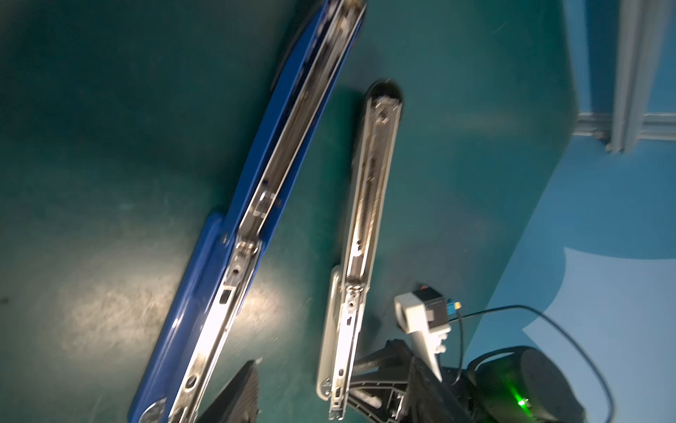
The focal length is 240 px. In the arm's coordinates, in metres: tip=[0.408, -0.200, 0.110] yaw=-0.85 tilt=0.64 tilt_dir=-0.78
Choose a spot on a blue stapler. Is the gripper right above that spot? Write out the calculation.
Blue stapler: at (238, 232)
Going straight down, the gripper lands at: (261, 270)
Error right in the image ~ -0.010 m
Error up in the image ~ 0.026 m
Image right, in the arm's axes = (cos(yaw), sin(yaw)) = (cos(-0.85), sin(-0.85)) = (0.660, -0.751)
Image up, in the arm's axes = (-sin(yaw), cos(yaw)) = (0.751, 0.660)
Move = error right * image right + error up * image up = -0.010 * (0.660, -0.751) + 0.026 * (0.751, 0.660) = (0.013, 0.025) m
Goal = tip + move = (0.408, -0.200) + (0.013, 0.025) = (0.421, -0.175) m
Length of the move = sqrt(0.013**2 + 0.025**2) = 0.028 m
Lined up (within 0.02 m)? 0.028 >= 0.02, so no
